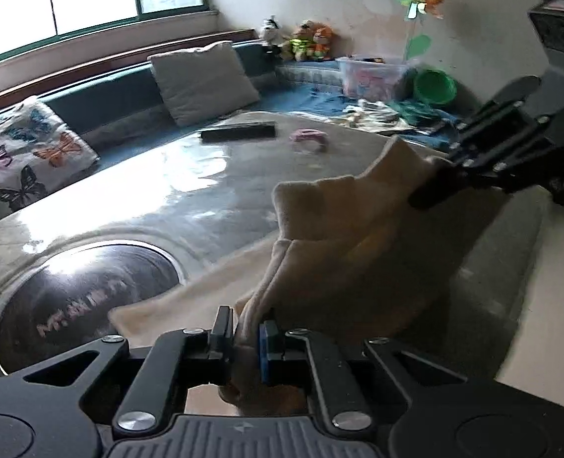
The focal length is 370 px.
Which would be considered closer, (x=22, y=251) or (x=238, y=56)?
(x=22, y=251)

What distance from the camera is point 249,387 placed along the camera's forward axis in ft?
0.44

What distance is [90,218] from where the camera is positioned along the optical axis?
19.86 inches

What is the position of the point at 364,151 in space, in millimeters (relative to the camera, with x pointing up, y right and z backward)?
(136, 148, -640)

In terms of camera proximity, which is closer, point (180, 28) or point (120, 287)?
point (120, 287)

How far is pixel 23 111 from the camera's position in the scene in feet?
4.46

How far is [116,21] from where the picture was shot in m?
2.37

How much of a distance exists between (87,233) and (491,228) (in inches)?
21.35

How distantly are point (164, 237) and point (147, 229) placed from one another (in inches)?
1.48

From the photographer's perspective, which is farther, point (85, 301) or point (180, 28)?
point (180, 28)

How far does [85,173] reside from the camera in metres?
1.48

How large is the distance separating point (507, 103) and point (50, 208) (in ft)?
2.15

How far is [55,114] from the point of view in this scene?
158.5 cm

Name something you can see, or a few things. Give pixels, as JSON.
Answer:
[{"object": "cream fleece garment", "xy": [347, 235]}]

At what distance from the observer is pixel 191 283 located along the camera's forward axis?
1.212ft

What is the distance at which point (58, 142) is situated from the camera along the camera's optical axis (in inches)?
55.88

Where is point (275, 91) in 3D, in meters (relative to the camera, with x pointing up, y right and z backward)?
(0.931, -0.032, -2.390)

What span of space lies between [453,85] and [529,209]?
161.9cm
